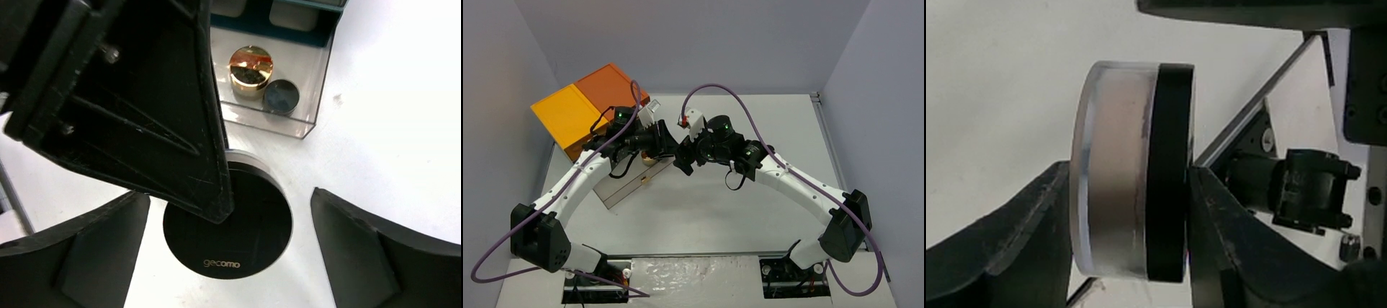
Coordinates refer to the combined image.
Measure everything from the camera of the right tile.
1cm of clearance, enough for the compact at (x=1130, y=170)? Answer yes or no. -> no
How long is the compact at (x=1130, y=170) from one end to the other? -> About 5.5cm.
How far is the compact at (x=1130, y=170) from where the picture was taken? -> Looks like 12.8cm.
